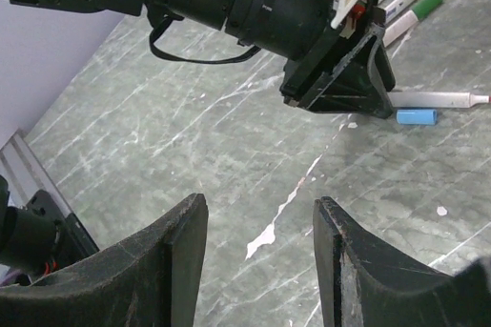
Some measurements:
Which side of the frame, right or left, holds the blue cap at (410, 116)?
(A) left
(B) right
B

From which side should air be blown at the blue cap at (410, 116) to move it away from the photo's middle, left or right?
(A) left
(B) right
A

